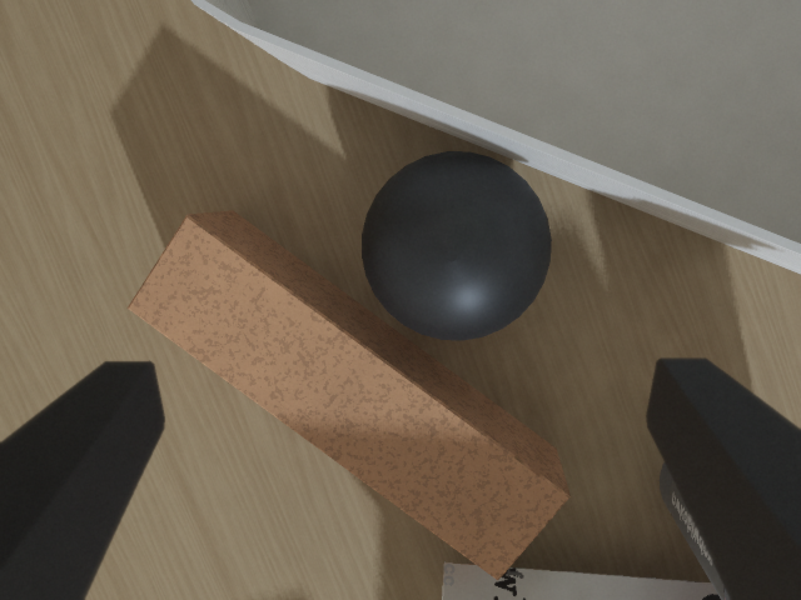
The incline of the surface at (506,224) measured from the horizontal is 36 deg.
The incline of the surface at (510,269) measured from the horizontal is 36 deg.
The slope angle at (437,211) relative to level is 23 deg.
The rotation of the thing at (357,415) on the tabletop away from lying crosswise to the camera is 36 deg.
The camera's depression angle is 79 deg.
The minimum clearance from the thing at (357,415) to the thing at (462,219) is 1.2 cm.
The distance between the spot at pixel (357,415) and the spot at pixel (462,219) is 8.1 cm.
